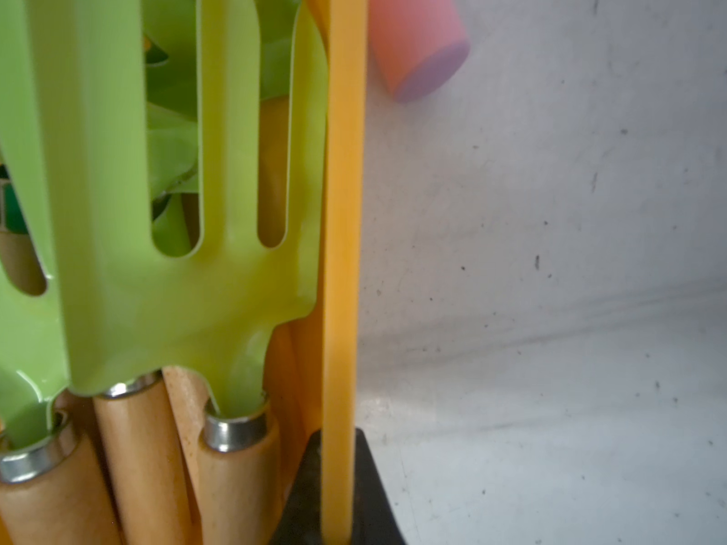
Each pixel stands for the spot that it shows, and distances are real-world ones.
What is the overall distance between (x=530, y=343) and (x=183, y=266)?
0.12 m

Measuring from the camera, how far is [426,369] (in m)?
0.12

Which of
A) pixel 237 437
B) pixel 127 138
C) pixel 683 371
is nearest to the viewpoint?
pixel 127 138

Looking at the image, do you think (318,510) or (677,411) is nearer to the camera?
(318,510)

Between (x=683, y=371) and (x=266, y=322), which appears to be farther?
(x=683, y=371)

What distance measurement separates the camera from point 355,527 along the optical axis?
6.2 cm

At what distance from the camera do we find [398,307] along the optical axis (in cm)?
12.0

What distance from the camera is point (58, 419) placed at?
0.251ft

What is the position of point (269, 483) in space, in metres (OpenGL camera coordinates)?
(-0.026, -0.053, -0.080)

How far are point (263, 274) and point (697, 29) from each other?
158mm

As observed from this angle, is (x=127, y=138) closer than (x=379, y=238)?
Yes

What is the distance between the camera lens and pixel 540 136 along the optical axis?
0.370 feet

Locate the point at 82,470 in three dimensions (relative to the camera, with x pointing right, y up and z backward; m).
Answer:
(-0.078, -0.051, -0.078)

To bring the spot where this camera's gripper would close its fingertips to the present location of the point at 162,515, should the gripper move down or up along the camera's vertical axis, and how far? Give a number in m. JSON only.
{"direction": "down", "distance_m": 0.022}

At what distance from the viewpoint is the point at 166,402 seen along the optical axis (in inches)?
3.60

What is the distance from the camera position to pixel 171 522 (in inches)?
3.72

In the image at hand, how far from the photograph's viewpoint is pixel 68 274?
0.05 meters

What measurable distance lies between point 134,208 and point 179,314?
2.2 centimetres

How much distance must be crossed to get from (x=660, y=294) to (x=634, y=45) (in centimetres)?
8.2

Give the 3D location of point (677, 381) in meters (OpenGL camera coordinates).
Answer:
(0.119, -0.039, -0.127)

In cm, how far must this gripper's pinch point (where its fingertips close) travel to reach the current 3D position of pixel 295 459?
2.2

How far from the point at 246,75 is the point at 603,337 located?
5.69 inches

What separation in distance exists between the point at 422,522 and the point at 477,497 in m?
0.03

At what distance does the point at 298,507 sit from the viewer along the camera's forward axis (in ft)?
0.21

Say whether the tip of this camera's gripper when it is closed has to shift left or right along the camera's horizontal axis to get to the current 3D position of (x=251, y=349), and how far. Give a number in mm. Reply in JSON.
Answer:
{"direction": "left", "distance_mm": 22}

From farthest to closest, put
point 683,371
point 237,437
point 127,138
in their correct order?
point 683,371
point 237,437
point 127,138

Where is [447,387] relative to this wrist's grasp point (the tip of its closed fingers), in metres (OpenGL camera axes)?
(0.040, 0.008, -0.030)
